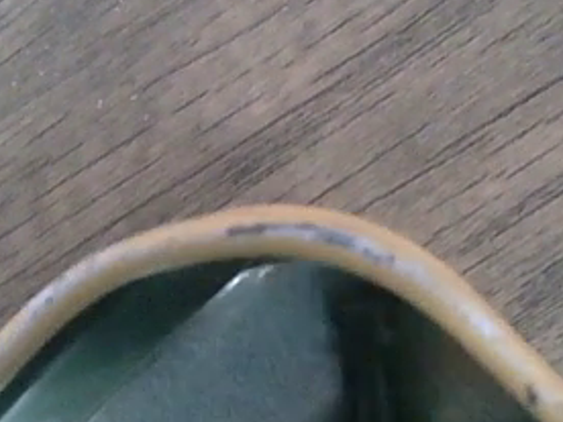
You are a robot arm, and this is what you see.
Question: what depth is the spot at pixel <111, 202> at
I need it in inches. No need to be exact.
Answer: 4 inches

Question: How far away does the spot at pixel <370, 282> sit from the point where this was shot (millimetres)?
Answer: 102 millimetres

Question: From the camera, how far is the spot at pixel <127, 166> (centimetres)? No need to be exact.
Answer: 11 centimetres

